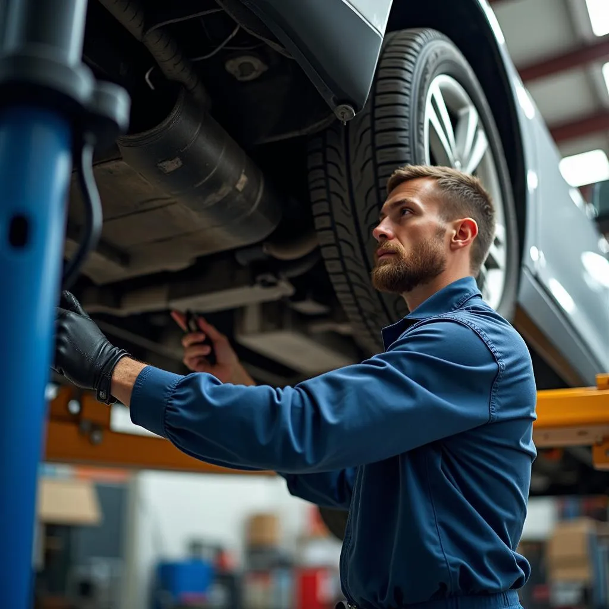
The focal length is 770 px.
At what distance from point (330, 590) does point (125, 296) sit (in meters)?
9.02

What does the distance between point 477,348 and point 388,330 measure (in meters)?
0.24

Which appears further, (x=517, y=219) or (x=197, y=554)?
(x=197, y=554)

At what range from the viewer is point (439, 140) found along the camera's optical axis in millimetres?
1626

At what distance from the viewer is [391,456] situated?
1.08m

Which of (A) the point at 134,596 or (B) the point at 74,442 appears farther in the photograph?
(A) the point at 134,596

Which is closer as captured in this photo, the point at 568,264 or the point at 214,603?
the point at 568,264

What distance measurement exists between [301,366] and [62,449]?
0.76 meters

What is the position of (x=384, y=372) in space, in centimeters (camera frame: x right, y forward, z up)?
(11, 103, -9)

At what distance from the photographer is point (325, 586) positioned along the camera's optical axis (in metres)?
10.2

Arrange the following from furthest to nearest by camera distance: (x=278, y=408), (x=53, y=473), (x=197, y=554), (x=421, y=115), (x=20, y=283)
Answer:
(x=197, y=554) → (x=53, y=473) → (x=421, y=115) → (x=278, y=408) → (x=20, y=283)

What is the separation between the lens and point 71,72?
2.09ft

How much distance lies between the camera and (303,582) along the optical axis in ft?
33.6

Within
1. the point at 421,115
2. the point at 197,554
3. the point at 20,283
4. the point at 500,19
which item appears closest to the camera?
the point at 20,283

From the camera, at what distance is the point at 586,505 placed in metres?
9.24

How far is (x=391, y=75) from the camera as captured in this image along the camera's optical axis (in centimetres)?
150

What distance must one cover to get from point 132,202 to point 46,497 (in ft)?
15.9

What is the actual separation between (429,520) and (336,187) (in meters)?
0.72

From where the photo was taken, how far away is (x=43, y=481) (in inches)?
236

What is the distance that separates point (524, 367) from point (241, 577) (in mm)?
9595

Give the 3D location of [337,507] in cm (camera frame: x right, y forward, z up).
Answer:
(7, 162, -43)

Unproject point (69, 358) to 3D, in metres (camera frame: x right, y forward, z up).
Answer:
(-0.30, 0.97, -0.07)

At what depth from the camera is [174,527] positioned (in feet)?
35.1
